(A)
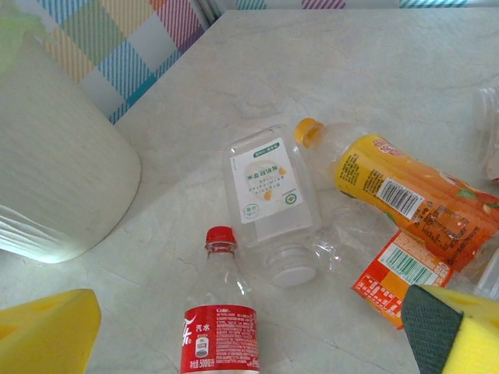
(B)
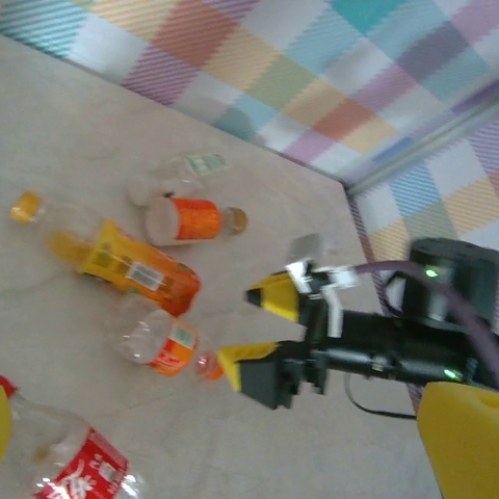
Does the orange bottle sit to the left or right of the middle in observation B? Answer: left
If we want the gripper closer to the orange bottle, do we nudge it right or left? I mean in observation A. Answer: right
